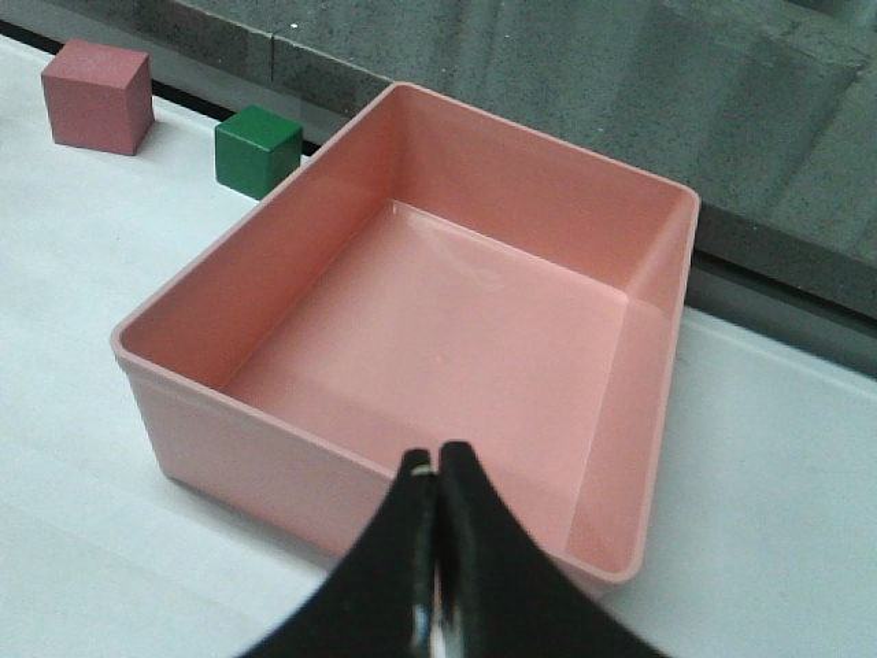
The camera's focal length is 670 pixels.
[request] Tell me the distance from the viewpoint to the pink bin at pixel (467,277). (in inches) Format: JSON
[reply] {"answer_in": 20.5}
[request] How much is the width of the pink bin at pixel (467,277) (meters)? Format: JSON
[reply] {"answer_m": 0.256}
